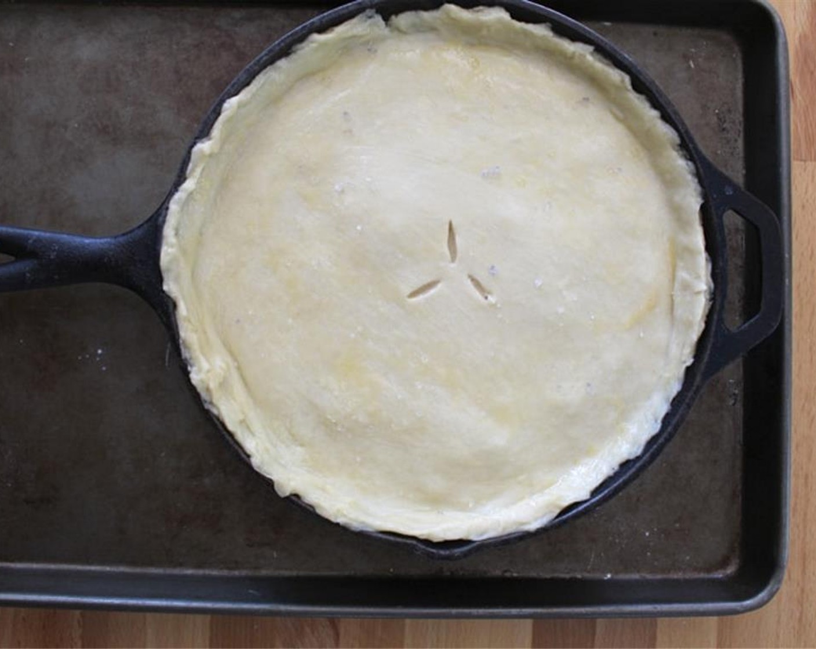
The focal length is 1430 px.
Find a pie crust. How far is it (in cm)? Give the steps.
Location: (439, 270)
Endpoints: (161, 262), (708, 283)
Size in pixels = sqrt((708 - 161)**2 + (283 - 262)**2) = 547 px
Actual size ~ 26.3 cm
Distance from the camera = focal length * actual size / size in pixels = 1430 * 26.3 / 547 = 68.8 cm
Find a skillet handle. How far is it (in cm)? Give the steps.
Location: (769, 270)
Endpoints: (744, 190), (747, 350)
Size in pixels = sqrt((747 - 744)**2 + (350 - 190)**2) = 160 px
Actual size ~ 7.7 cm
Distance from the camera = focal length * actual size / size in pixels = 1430 * 7.7 / 160 = 68.8 cm
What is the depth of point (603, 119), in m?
0.70
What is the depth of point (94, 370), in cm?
75.3
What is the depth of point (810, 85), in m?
0.78
